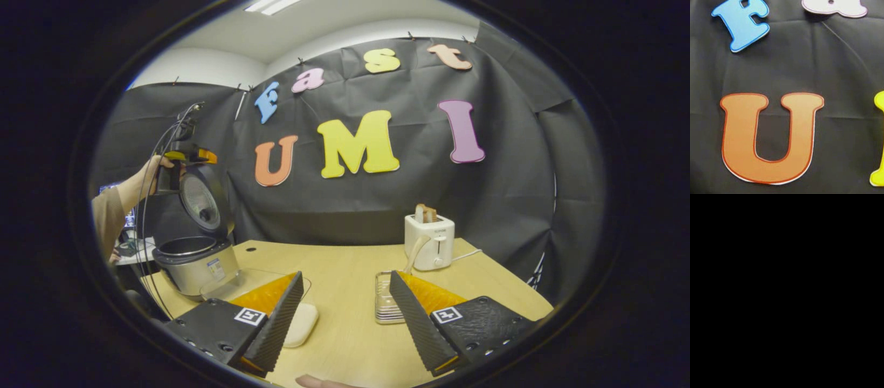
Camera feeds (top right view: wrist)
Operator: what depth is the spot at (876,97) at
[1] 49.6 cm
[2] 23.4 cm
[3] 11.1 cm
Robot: 1
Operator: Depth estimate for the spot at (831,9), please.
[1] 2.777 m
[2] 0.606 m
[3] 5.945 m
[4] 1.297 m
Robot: 2
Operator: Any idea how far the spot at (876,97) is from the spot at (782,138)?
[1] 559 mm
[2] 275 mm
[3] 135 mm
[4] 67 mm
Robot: 2
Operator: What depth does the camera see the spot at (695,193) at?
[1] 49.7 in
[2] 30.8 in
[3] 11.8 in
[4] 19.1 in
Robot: 4
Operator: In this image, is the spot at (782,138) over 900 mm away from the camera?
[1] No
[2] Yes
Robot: 1
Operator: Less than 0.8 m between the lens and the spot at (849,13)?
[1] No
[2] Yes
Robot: 2
